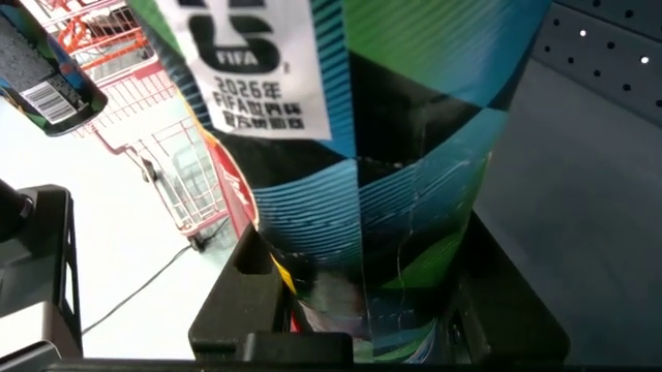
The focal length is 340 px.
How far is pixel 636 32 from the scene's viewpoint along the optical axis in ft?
0.829
